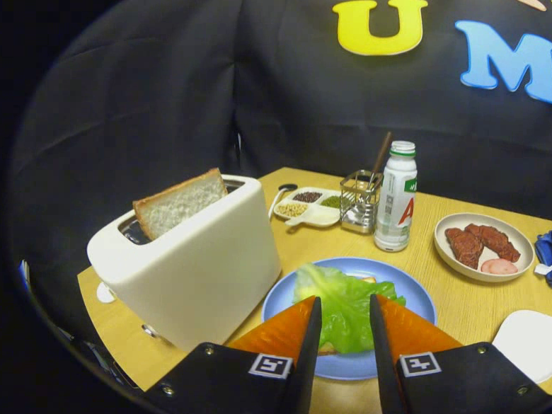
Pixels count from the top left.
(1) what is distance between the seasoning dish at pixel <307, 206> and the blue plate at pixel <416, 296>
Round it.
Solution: 38 centimeters
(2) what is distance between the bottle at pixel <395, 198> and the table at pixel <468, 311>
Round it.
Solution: 24 centimeters
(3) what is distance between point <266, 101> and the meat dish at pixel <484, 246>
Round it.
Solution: 88 centimeters
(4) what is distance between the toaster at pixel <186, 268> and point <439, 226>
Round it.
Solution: 44 centimeters
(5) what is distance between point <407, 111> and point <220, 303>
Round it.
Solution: 69 centimeters
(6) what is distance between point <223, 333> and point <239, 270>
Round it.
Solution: 10 centimeters
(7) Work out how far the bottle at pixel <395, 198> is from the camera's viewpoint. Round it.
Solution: 32 centimeters
